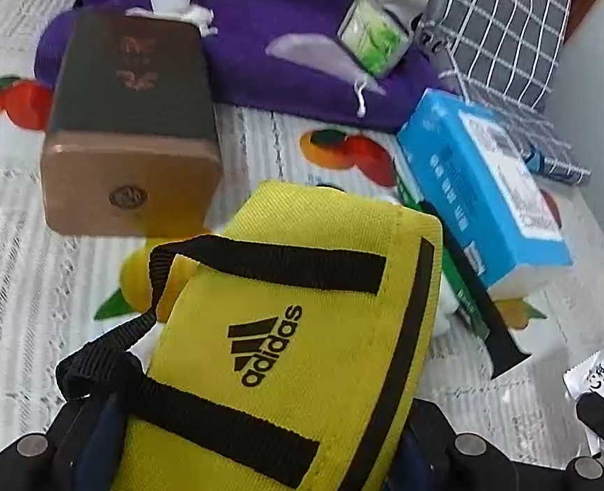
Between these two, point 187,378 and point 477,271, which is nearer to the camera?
point 187,378

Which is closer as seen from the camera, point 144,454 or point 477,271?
point 144,454

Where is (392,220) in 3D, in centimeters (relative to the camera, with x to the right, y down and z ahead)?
(2.3, -0.6, 10.7)

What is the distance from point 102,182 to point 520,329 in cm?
29.7

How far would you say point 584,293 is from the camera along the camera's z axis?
1.230 feet

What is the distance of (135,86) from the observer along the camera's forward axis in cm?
18.1

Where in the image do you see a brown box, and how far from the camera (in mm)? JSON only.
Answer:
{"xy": [131, 128], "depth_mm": 167}

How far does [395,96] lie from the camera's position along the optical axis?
0.33 meters

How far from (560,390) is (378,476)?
283 mm

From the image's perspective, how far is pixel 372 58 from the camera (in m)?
0.40

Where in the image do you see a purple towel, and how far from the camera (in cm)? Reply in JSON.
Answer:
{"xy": [258, 29], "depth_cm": 37.0}

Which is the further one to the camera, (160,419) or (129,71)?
(129,71)

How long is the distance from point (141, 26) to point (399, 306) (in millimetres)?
211

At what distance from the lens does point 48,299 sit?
0.17m

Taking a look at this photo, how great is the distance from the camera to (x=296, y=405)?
86mm

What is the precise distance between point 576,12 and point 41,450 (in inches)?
35.42

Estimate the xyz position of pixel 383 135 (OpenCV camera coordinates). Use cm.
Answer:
(7.1, -9.2, 35.5)

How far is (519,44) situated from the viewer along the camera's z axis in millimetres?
485

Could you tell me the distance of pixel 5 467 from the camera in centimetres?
5.8
